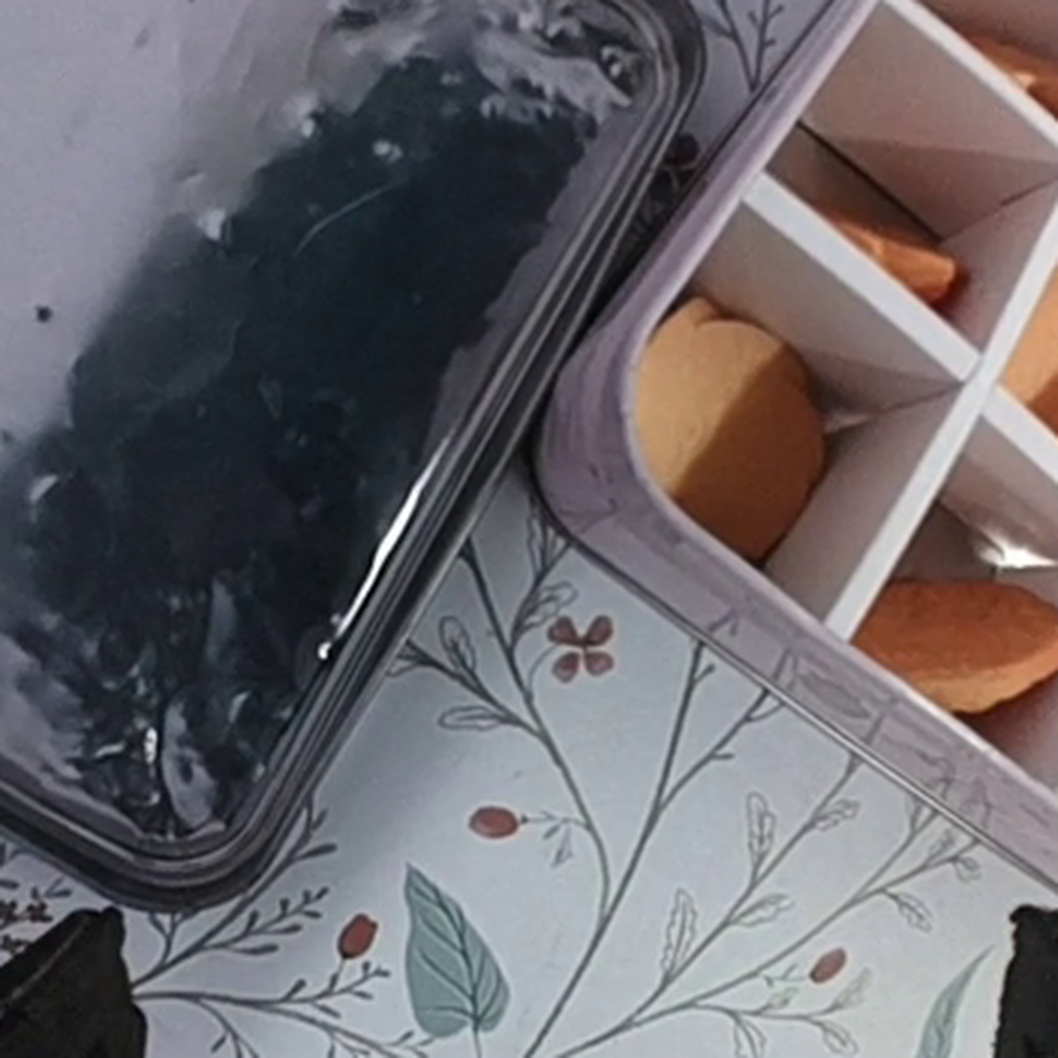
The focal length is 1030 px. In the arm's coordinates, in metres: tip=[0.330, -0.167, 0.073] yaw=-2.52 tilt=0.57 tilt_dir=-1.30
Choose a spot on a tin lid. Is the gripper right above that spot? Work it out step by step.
Tin lid: pixel (136, 148)
Going straight down, the gripper lands at: (476, 814)
Gap right in the image ~ -0.060 m
Gap up in the image ~ 0.111 m
Image right, in the arm's axes = (cos(yaw), sin(yaw)) = (cos(-2.52), sin(-2.52)) = (-0.813, -0.582)
Image up, in the arm's axes = (-sin(yaw), cos(yaw)) = (0.582, -0.813)
Move = gap right * image right + gap up * image up = -0.060 * (-0.813, -0.582) + 0.111 * (0.582, -0.813) = (0.113, -0.055) m
Target = tip + move = (0.330, -0.167) + (0.113, -0.055) = (0.443, -0.222) m
Distance to move = sqrt(0.113**2 + (-0.055)**2) = 0.126 m
Lined up (within 0.02 m)? 0.126 >= 0.02, so no
